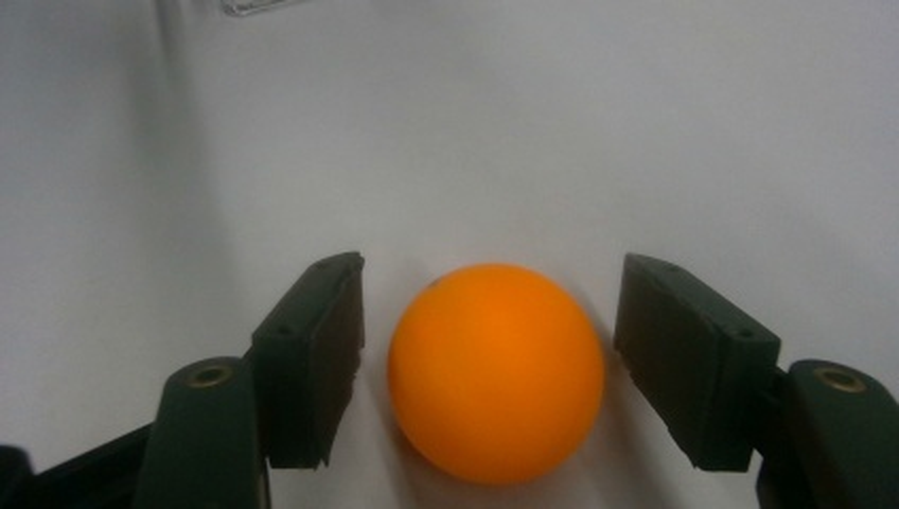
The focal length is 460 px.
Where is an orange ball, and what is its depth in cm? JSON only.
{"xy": [497, 372], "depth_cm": 7.3}
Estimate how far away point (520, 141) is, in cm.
14.8
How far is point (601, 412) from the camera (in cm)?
10.6
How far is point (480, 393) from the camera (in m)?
0.07
